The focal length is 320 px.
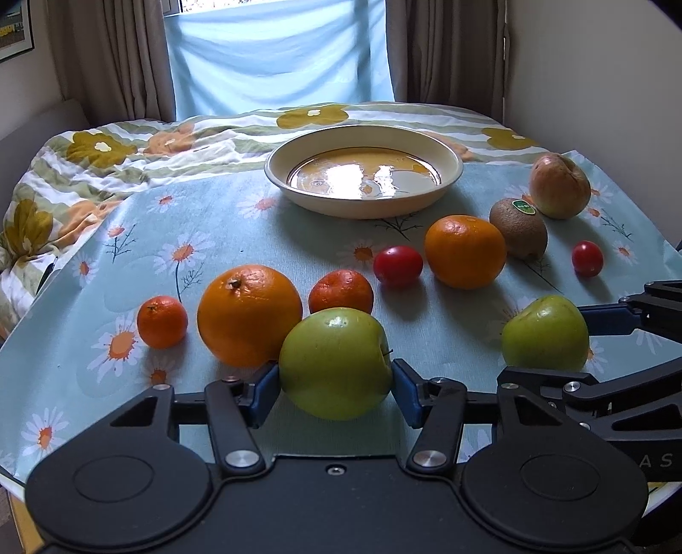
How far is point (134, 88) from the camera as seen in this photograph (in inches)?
41.78

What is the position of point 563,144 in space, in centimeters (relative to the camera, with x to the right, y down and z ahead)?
(83.1, -55.5, 84.0)

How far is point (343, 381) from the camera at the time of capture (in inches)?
4.75

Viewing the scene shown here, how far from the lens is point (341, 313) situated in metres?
0.135

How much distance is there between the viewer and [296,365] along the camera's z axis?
12.7 centimetres

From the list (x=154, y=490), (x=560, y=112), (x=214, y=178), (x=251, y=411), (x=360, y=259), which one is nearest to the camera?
(x=154, y=490)

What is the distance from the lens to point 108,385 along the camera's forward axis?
0.170m

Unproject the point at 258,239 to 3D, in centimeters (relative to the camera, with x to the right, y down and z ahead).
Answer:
(-6.6, -4.8, 26.4)

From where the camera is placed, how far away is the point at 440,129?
0.917m

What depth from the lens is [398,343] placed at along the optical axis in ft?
0.612

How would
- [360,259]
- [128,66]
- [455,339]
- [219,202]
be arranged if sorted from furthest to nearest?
[128,66], [219,202], [360,259], [455,339]

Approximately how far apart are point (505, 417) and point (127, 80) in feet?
5.829

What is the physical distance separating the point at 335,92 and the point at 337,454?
1.628 meters

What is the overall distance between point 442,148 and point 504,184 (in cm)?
8.6

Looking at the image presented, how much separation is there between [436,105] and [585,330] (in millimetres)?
1353

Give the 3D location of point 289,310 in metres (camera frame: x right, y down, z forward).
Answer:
(-0.024, 0.008, 0.163)

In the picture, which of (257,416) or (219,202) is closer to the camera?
(257,416)

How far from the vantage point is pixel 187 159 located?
88.5cm

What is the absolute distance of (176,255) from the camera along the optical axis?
260 mm

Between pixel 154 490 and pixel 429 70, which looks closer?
pixel 154 490

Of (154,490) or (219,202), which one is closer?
(154,490)

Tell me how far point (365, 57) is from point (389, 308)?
1565 millimetres

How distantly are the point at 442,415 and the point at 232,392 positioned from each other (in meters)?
0.069
